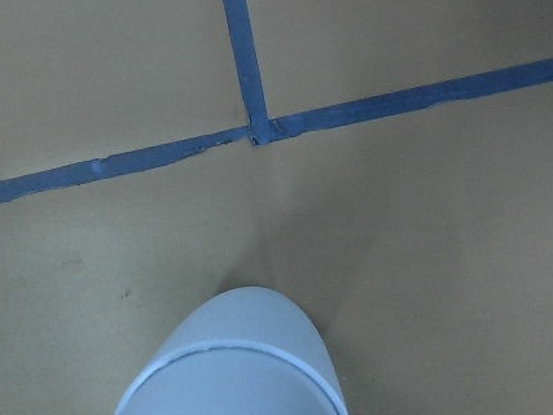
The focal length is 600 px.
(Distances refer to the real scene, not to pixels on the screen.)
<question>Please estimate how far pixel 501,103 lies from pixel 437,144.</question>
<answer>3.4 centimetres</answer>
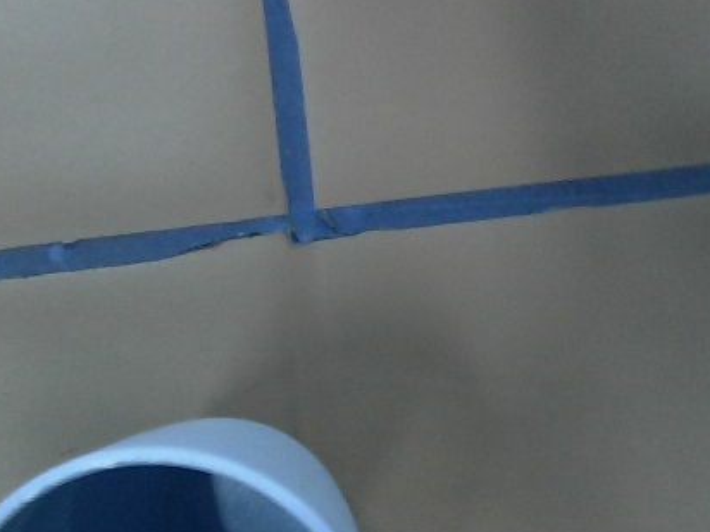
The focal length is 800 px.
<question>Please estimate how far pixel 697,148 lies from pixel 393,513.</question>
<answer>15.3 centimetres</answer>
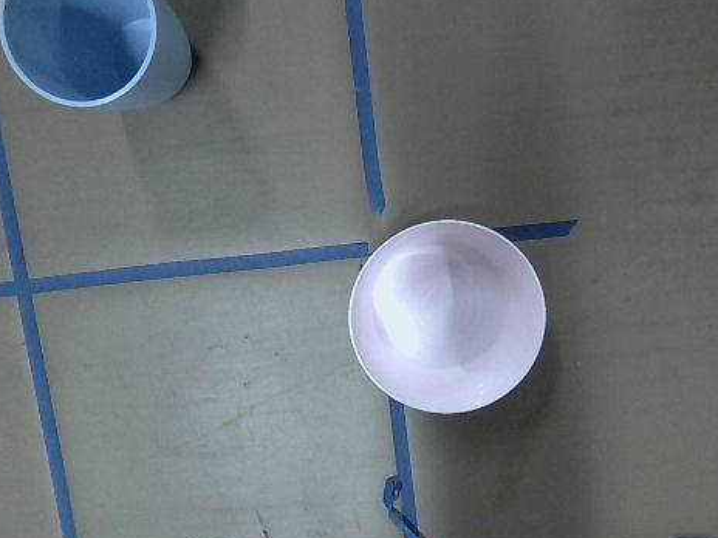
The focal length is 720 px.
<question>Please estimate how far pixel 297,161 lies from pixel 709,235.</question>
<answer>27.3 centimetres</answer>
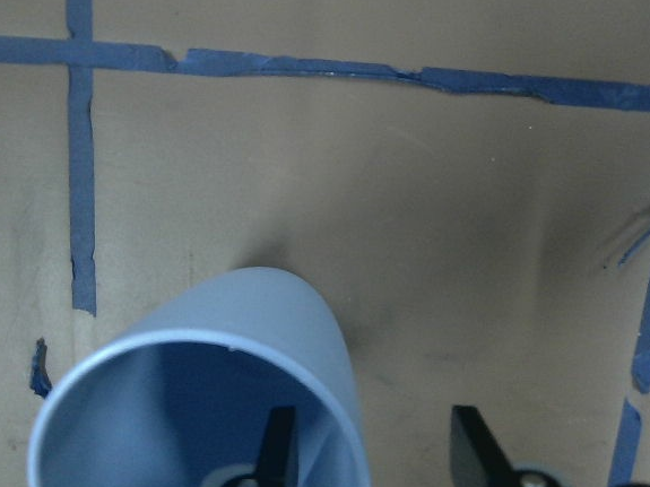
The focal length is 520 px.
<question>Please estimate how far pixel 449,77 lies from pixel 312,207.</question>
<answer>7.2 centimetres</answer>
